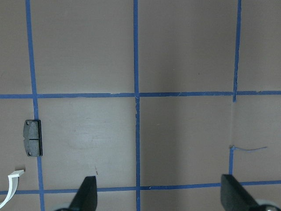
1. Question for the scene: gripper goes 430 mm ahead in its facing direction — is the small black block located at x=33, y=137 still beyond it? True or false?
False
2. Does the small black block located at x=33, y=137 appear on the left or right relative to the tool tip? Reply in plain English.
In the photo, the small black block located at x=33, y=137 is found to the left of the gripper.
